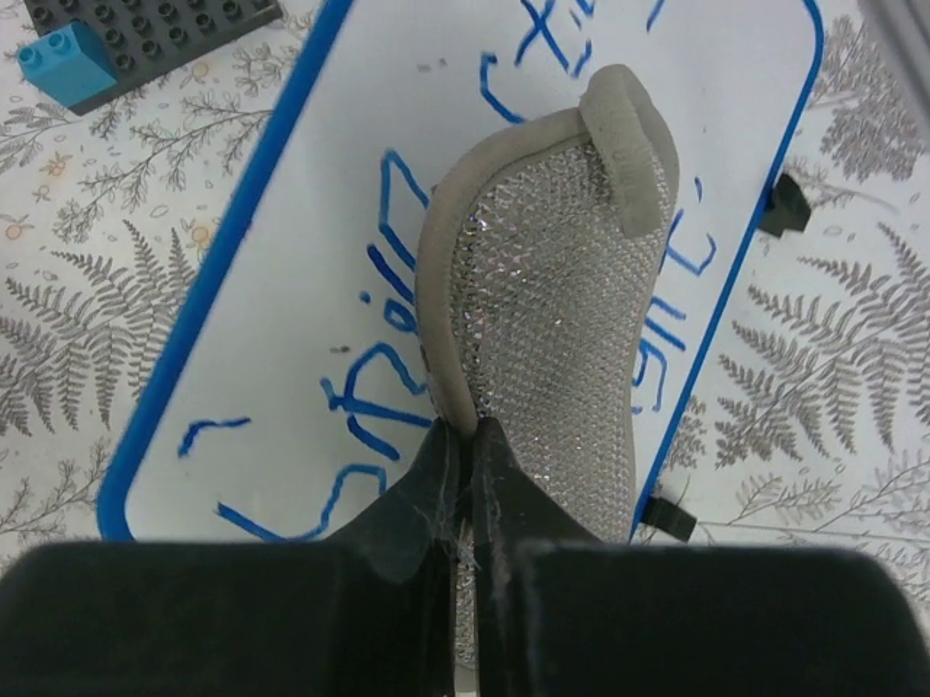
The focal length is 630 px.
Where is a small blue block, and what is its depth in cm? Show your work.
Pixel: (64, 61)
Opposite edges: (33, 84), (105, 48)
Span in the image = sqrt((105 - 33)^2 + (84 - 48)^2) = 80 px
Real span ≈ 4.0 cm
Distance from the camera = focal length * real span / span in the image = 630 * 4.0 / 80 = 31.5 cm
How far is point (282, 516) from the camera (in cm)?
17.6
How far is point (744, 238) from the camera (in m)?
0.296
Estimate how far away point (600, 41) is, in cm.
21.7
